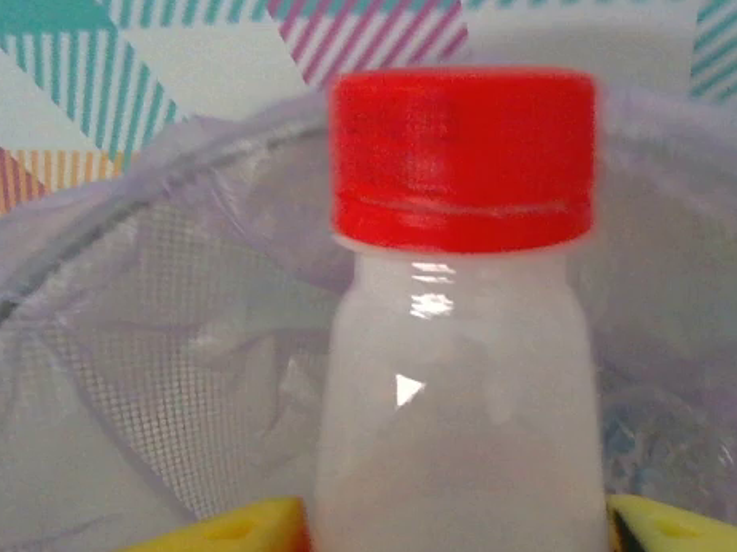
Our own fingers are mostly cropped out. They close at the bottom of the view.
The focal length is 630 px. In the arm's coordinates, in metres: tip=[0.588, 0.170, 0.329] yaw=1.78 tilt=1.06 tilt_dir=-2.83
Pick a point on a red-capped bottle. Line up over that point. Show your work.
Red-capped bottle: at (460, 418)
Where the gripper would land: (452, 529)
Offset right in the image ~ 0.006 m
Offset up in the image ~ 0.008 m
Image right, in the arm's axes = (cos(yaw), sin(yaw)) = (cos(1.78), sin(1.78)) = (-0.208, 0.978)
Image up, in the arm's axes = (-sin(yaw), cos(yaw)) = (-0.978, -0.208)
Move = offset right * image right + offset up * image up = 0.006 * (-0.208, 0.978) + 0.008 * (-0.978, -0.208) = (-0.009, 0.004) m
Target = tip + move = (0.588, 0.170) + (-0.009, 0.004) = (0.579, 0.174) m
Distance to move = sqrt((-0.009)**2 + 0.004**2) = 0.010 m
Lined up already (within 0.02 m)? 0.010 < 0.02, so yes
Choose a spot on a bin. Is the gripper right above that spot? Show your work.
Bin: at (83, 307)
Where the gripper would land: (452, 529)
Offset right in the image ~ -0.124 m
Offset up in the image ~ 0.082 m
Image right, in the arm's axes = (cos(yaw), sin(yaw)) = (cos(1.78), sin(1.78)) = (-0.208, 0.978)
Image up, in the arm's axes = (-sin(yaw), cos(yaw)) = (-0.978, -0.208)
Move = offset right * image right + offset up * image up = -0.124 * (-0.208, 0.978) + 0.082 * (-0.978, -0.208) = (-0.054, -0.138) m
Target = tip + move = (0.588, 0.170) + (-0.054, -0.138) = (0.534, 0.032) m
Distance to move = sqrt((-0.054)**2 + (-0.138)**2) = 0.148 m
Lined up (within 0.02 m)? 0.148 >= 0.02, so no
